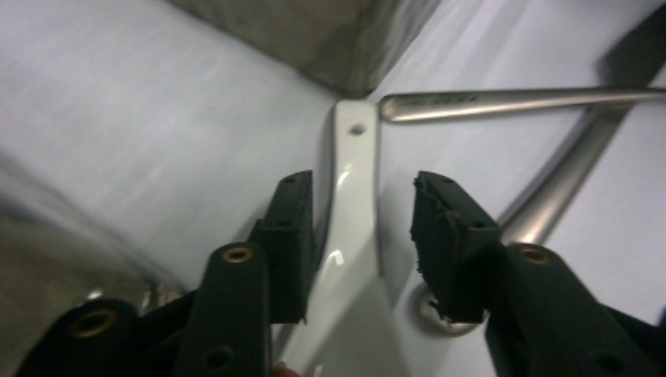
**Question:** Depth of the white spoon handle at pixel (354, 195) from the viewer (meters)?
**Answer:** 0.105 m

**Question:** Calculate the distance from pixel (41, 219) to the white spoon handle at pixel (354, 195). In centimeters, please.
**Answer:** 10.1 cm

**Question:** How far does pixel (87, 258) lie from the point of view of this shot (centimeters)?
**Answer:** 10.5 cm

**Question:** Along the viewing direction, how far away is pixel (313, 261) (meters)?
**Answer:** 0.101 m

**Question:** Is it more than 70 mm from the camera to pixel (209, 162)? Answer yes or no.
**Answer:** yes

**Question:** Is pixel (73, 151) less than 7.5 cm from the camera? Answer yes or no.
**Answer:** no

